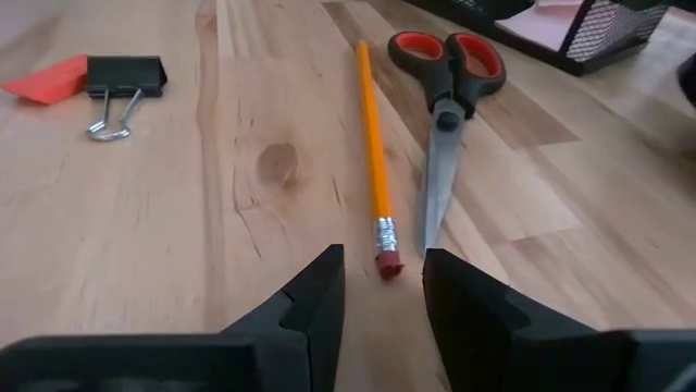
Question: In image terms, which way, right or left, should the gripper shift to go from the black binder clip at (124, 76) over to the scissors at (438, 61)?
Answer: right

Question: If the black binder clip at (124, 76) gets towed away from the middle of the image, which side goes first, right or left?
Answer: left

